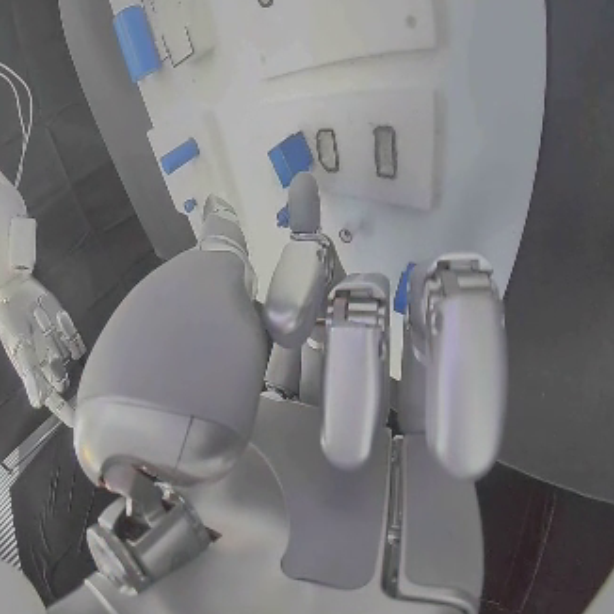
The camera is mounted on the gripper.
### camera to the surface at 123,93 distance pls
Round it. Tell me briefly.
The surface at 123,93 has a depth from the camera of 26 centimetres.

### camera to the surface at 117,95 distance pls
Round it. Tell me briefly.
The surface at 117,95 has a depth from the camera of 27 centimetres.

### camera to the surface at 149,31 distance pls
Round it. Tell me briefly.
The surface at 149,31 has a depth from the camera of 14 centimetres.

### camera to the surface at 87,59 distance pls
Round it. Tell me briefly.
The surface at 87,59 has a depth from the camera of 26 centimetres.

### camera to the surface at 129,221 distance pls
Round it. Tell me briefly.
The surface at 129,221 has a depth from the camera of 95 centimetres.

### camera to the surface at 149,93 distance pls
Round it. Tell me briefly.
The surface at 149,93 has a depth from the camera of 21 centimetres.

